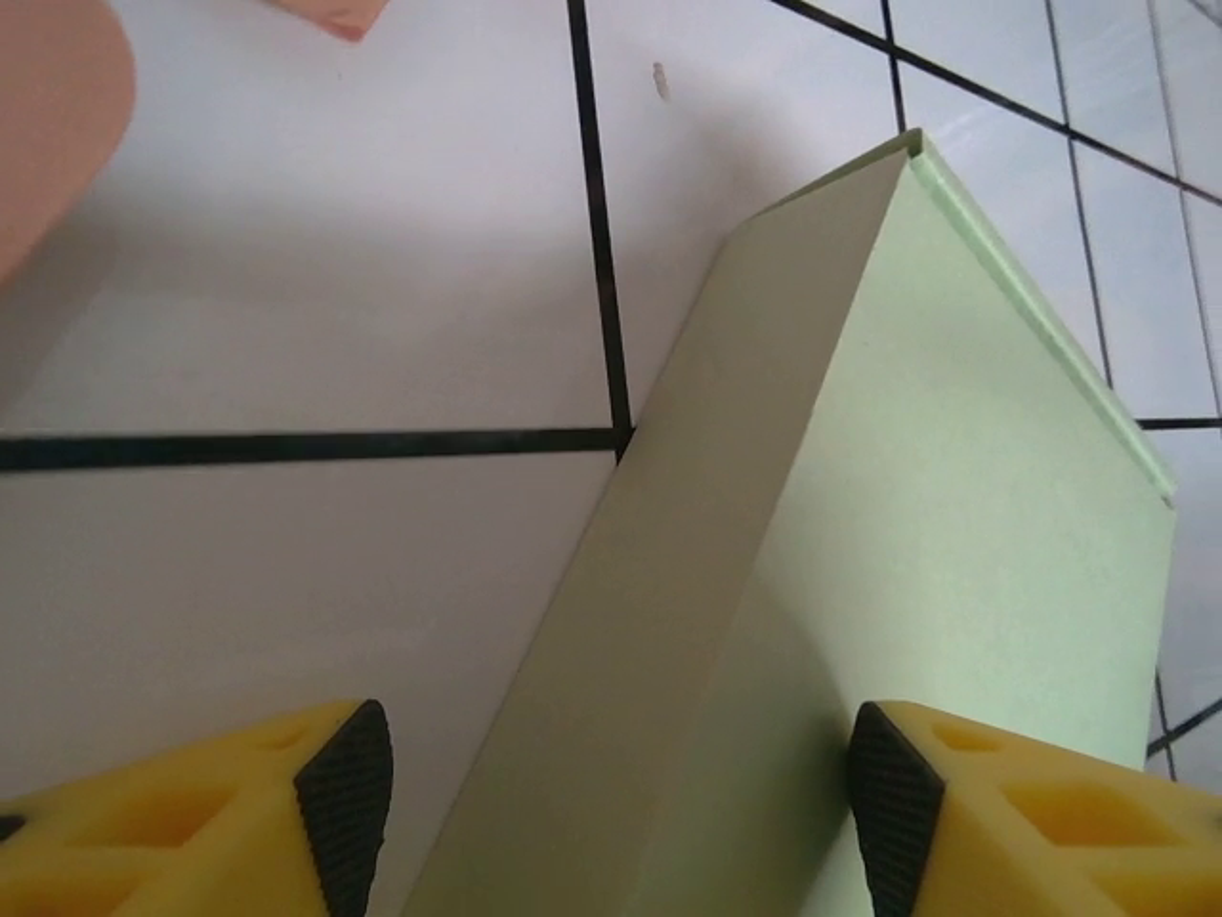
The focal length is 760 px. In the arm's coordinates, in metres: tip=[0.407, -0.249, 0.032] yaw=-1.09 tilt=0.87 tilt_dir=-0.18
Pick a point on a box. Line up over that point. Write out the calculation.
Box: at (955, 476)
Where the gripper would land: (618, 737)
Gap right in the picture ~ 0.051 m
Gap up in the picture ~ 0.035 m
Picture right, in the arm's axes = (cos(yaw), sin(yaw)) = (cos(-1.09), sin(-1.09)) = (0.462, -0.887)
Picture up, in the arm's axes = (-sin(yaw), cos(yaw)) = (0.887, 0.462)
Move = gap right * picture right + gap up * picture up = 0.051 * (0.462, -0.887) + 0.035 * (0.887, 0.462) = (0.055, -0.029) m
New position = tip + move = (0.407, -0.249) + (0.055, -0.029) = (0.462, -0.278) m
Distance to move = sqrt(0.055**2 + (-0.029)**2) = 0.062 m
Lined up before moving (within 0.02 m)? 0.062 >= 0.02, so no
